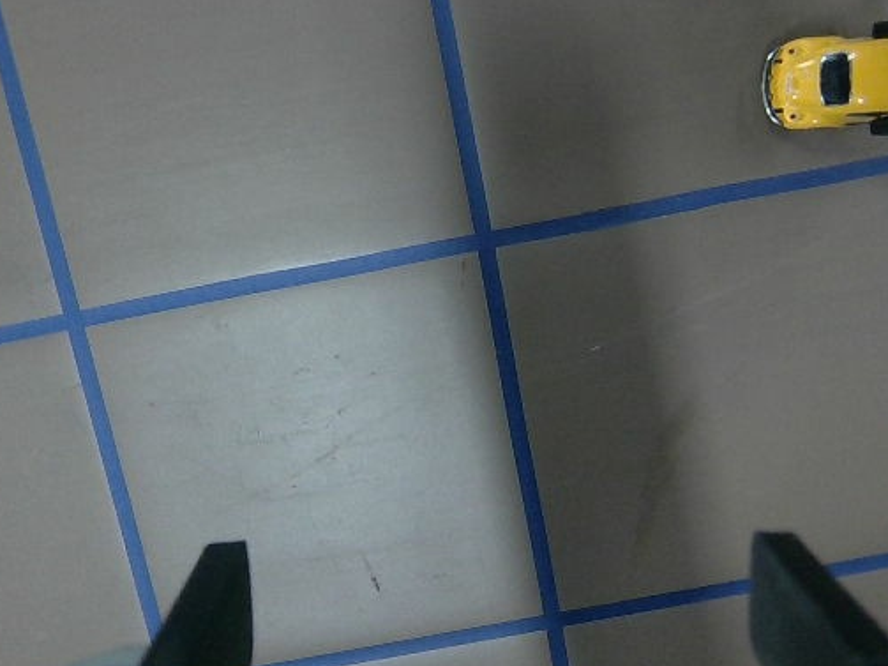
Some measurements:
The axial distance from the jaws to the car is 10.7 in.
For the TCP to aim directly at the car, the required in-plane correction is 7.4 in to the right and 4.8 in up.
